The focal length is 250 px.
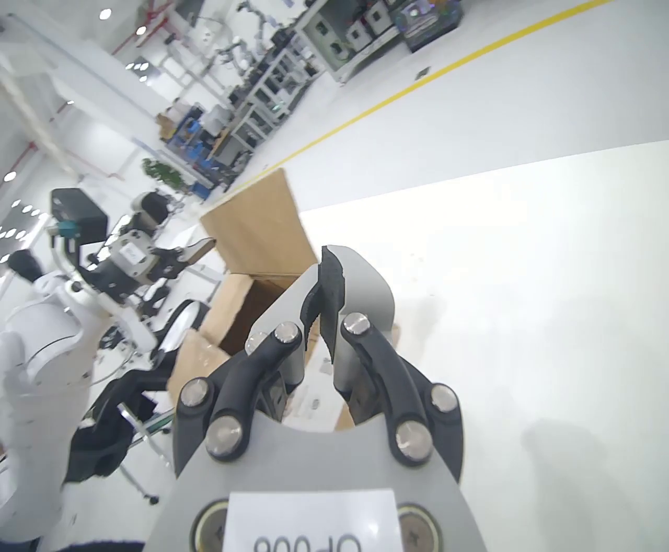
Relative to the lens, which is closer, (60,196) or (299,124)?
(60,196)

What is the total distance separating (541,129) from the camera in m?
0.99

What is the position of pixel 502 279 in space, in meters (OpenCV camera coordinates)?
(0.213, 0.014, 0.288)

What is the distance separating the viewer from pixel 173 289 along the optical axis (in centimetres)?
435.3

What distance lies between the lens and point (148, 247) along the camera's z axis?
34.2 cm

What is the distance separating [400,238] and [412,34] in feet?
8.92

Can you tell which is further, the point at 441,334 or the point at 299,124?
the point at 299,124

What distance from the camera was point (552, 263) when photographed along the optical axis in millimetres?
257

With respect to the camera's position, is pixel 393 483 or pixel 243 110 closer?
pixel 393 483

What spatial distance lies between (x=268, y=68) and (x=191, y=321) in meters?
4.84

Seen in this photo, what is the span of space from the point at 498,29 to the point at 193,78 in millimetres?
5835

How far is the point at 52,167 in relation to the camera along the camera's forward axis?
549.5cm

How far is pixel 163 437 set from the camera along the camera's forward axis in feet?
6.60

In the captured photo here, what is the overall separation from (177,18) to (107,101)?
212.2 centimetres

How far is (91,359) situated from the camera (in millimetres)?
326

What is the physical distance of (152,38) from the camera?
4.61 metres

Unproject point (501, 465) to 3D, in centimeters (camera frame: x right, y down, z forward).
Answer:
(16.4, 18.1, 21.3)

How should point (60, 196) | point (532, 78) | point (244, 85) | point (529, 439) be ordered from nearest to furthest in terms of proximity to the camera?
point (529, 439) → point (60, 196) → point (532, 78) → point (244, 85)

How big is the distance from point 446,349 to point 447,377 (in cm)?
3.1

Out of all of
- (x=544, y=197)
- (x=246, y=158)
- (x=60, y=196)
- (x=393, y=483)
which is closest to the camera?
(x=393, y=483)

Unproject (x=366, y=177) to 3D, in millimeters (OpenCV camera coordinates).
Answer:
(299, -650, 1791)

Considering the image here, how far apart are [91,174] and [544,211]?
27.237 ft

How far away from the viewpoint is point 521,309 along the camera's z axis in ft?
0.86
